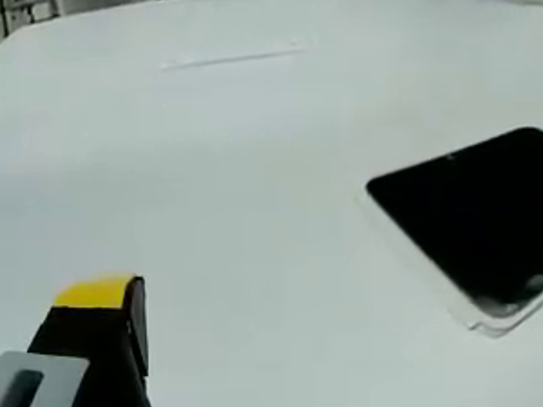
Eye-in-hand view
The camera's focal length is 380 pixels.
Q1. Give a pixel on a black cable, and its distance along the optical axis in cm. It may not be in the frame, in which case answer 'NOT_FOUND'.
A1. NOT_FOUND

